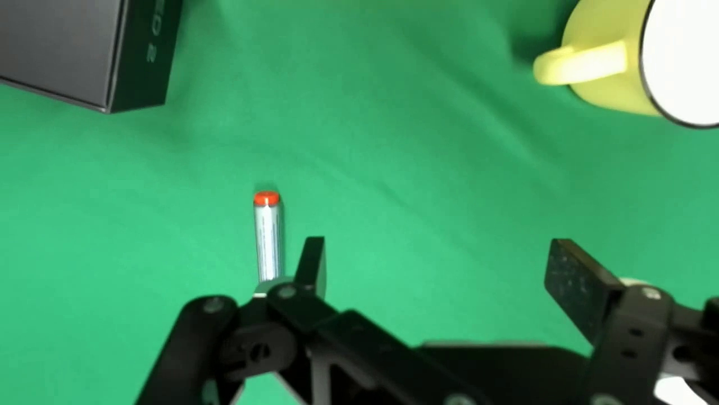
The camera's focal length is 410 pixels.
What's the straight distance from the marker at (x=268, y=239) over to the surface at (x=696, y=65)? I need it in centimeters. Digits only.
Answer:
28.4
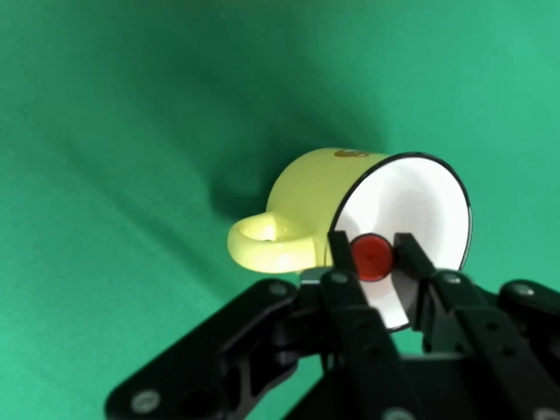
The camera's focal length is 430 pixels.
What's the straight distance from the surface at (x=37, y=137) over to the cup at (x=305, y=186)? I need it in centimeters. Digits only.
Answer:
13.4
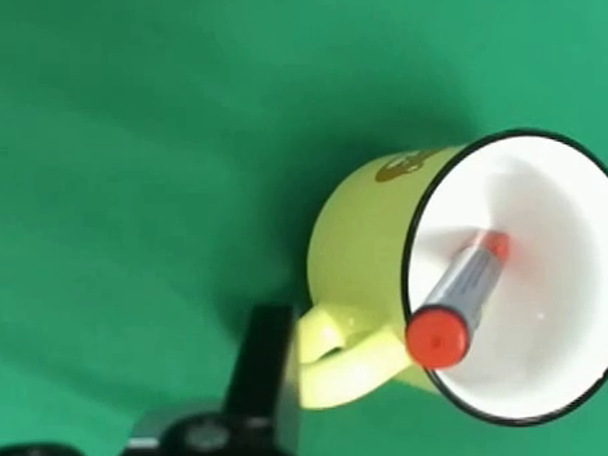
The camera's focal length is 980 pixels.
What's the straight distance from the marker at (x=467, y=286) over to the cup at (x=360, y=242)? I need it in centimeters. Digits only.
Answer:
4.2
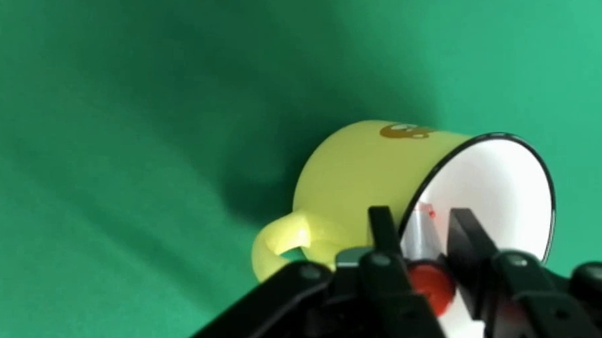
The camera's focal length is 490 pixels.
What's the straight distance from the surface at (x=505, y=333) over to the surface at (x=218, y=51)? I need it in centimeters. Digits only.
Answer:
15.9
